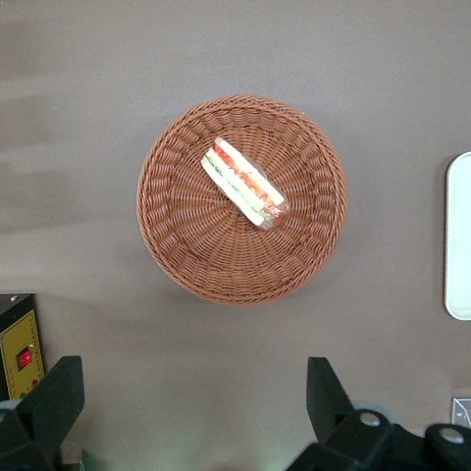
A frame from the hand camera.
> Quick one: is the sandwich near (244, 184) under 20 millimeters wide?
Nope.
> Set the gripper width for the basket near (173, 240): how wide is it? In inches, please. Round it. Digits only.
11
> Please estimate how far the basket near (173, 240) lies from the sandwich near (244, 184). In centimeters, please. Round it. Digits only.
16
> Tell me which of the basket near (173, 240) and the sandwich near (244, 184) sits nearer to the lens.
sandwich
